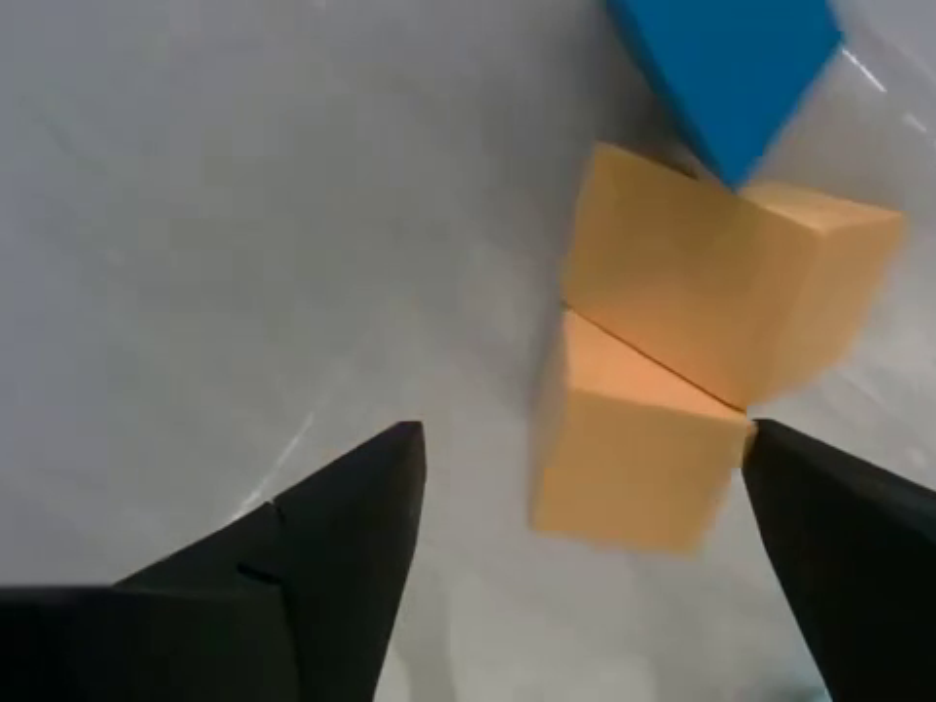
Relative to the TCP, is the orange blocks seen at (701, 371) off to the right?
yes

